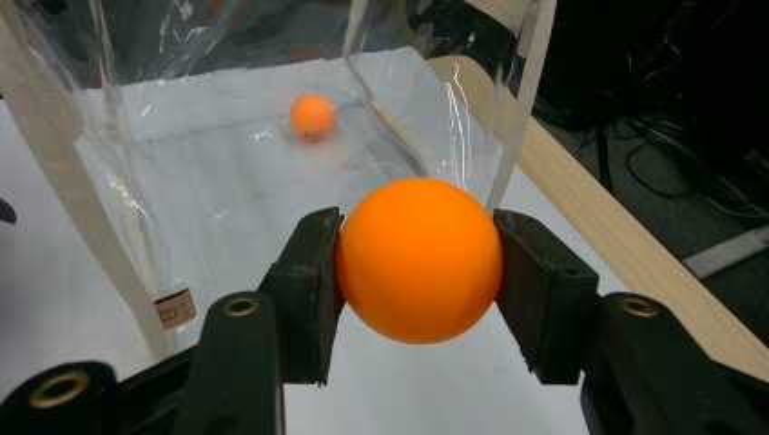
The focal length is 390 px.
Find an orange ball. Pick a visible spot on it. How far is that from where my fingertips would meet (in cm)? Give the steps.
Where the fingertips would meet: pixel (414, 247), depth ≈ 11.2 cm
Orange ball: pixel (312, 115), depth ≈ 35.2 cm
Ahead = object depth - fingertip depth = 35.2 - 11.2 = 24.0 cm
Right of the fingertips ≈ -7.2 cm
Down from the fingertips ≈ -10.1 cm
Distance = √(ahead² + right² + down²) = √(24.0² + (-7.2)² + (-10.1)²) = 27.0 cm
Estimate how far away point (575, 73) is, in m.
1.387
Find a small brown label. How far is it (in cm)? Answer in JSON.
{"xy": [175, 307], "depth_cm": 20.9}
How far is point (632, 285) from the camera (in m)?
0.350
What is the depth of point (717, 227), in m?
1.319
